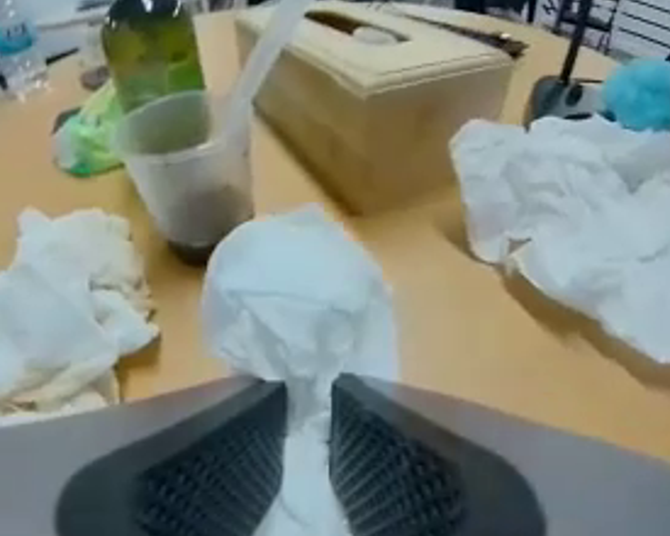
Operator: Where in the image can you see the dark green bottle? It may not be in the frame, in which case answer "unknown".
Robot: (x=152, y=42)
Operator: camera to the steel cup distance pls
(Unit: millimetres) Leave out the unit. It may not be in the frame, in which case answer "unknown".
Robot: unknown
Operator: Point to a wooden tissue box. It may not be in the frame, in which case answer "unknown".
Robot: (x=386, y=91)
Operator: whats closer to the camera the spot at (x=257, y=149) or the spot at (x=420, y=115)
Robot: spot at (x=420, y=115)
